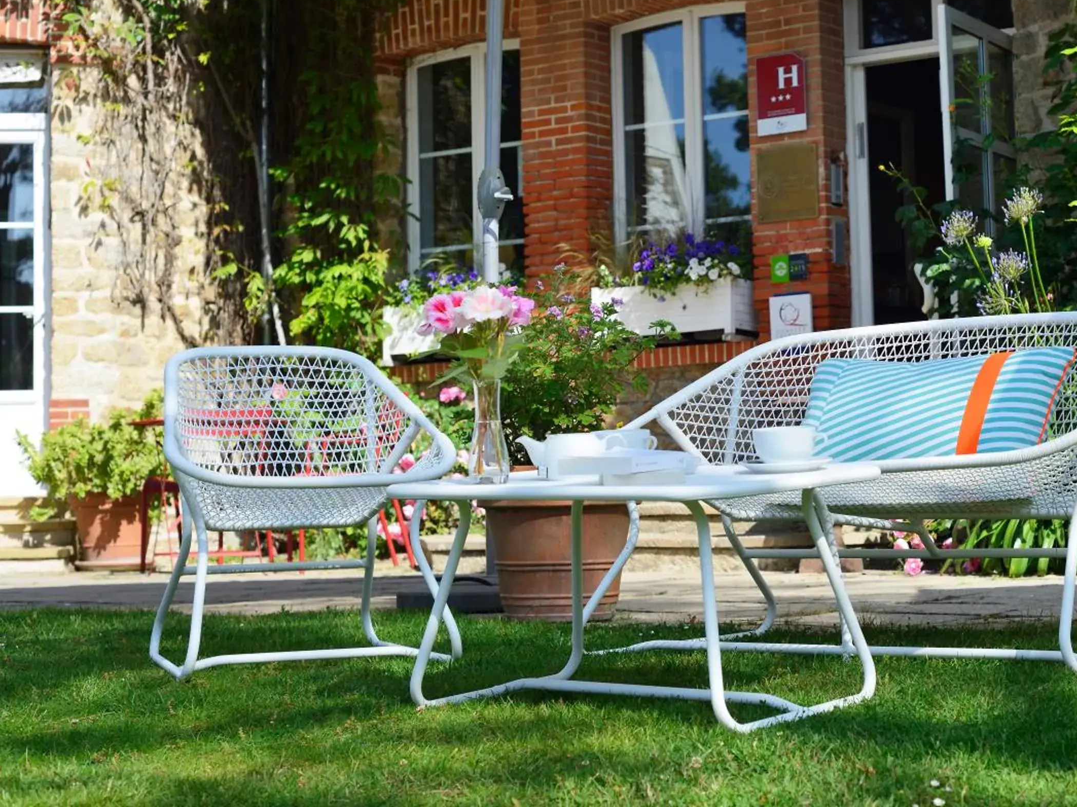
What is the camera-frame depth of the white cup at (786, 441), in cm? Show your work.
Edge pixels: (753, 439), (819, 435)
Real size parallel to the image plane ≈ 11.3 cm
Size in pixels = sqrt((819 - 753)^2 + (439 - 435)^2) = 66 px
Focal length ≈ 1700 px
Depth = focal length * real size / size in pixels = 1700 * 11.3 / 66 = 291.1 cm
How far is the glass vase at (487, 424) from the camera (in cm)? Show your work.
Edge pixels: (490, 378), (489, 483)
Real size parallel to the image plane ≈ 18.5 cm
Size in pixels = sqrt((490 - 489)^2 + (483 - 378)^2) = 105 px
Depth = focal length * real size / size in pixels = 1700 * 18.5 / 105 = 299.5 cm
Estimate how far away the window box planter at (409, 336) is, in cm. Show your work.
Edge pixels: (411, 305), (411, 360)
Real size parallel to the image plane ≈ 26.7 cm
Size in pixels = 360 - 305 = 55 px
Depth = focal length * real size / size in pixels = 1700 * 26.7 / 55 = 825.3 cm
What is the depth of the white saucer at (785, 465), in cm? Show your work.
Edge pixels: (742, 470), (829, 463)
Real size parallel to the image plane ≈ 14.5 cm
Size in pixels = sqrt((829 - 742)^2 + (470 - 463)^2) = 87 px
Depth = focal length * real size / size in pixels = 1700 * 14.5 / 87 = 283.3 cm
